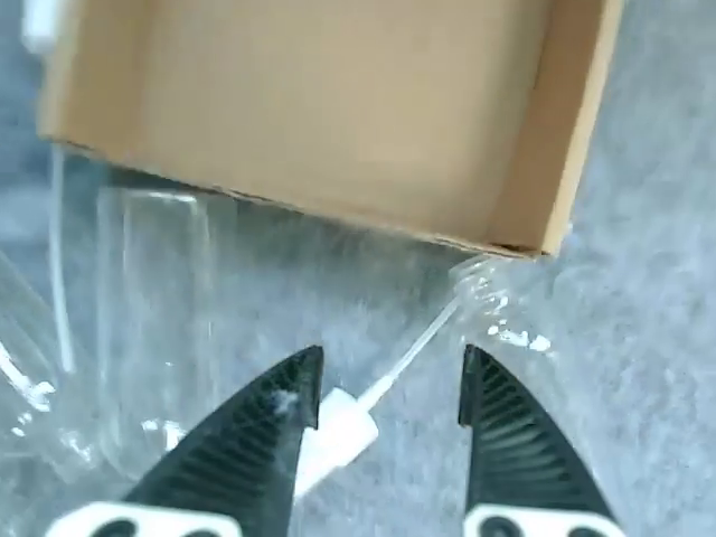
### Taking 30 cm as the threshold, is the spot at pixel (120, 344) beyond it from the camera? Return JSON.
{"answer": false}

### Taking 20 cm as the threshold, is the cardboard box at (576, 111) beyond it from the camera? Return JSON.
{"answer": false}

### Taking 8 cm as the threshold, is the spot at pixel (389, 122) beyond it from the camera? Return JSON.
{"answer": true}

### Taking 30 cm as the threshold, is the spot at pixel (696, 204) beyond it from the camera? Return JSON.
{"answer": false}

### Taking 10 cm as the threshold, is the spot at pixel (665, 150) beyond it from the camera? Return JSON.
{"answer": true}

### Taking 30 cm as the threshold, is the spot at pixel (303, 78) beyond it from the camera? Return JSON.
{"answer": false}

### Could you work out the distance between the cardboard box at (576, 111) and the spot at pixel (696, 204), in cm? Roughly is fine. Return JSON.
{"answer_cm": 8}

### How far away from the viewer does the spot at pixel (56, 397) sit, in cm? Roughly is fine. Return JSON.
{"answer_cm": 18}

